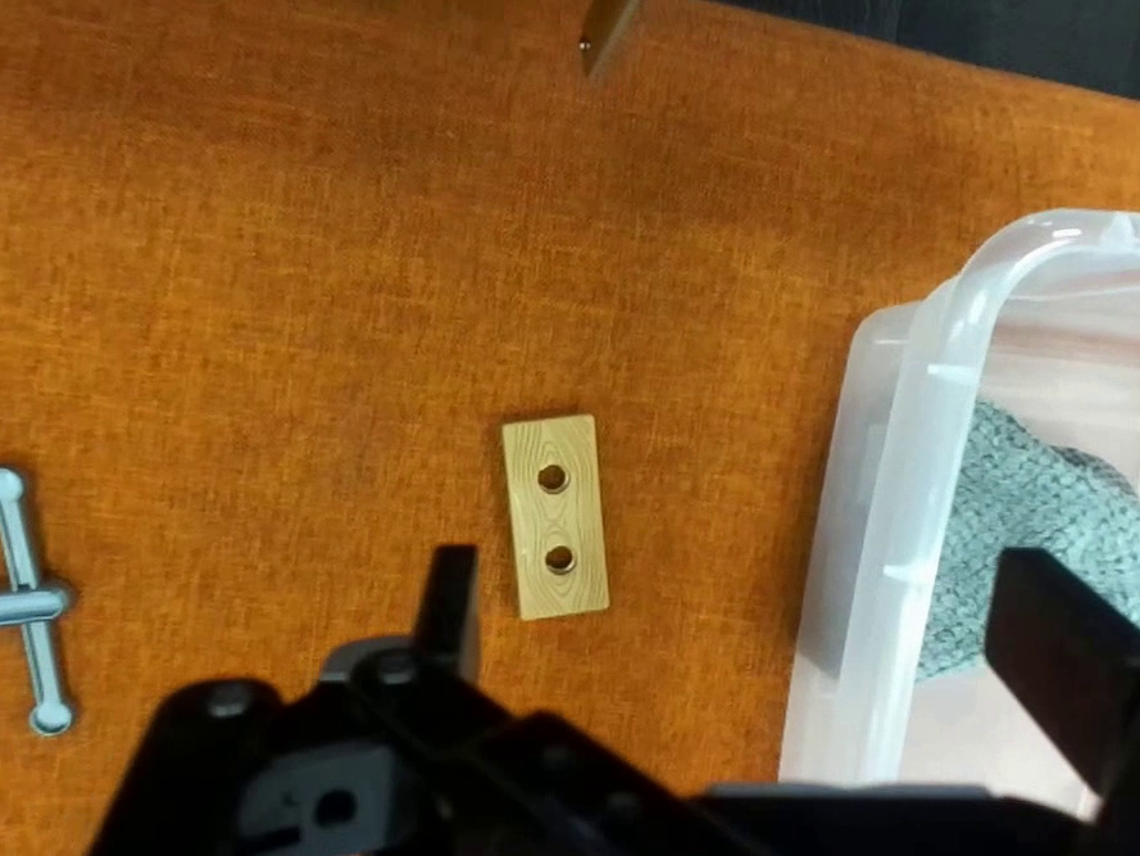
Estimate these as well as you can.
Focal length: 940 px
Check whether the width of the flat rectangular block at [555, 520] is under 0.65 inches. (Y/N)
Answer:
N
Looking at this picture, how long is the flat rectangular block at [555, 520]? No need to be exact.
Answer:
4 inches, roughly.
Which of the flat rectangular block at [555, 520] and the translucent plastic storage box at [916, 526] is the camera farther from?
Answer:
The flat rectangular block is the more distant one.
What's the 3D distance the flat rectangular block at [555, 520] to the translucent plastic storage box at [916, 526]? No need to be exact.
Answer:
The distance is about 6 inches.
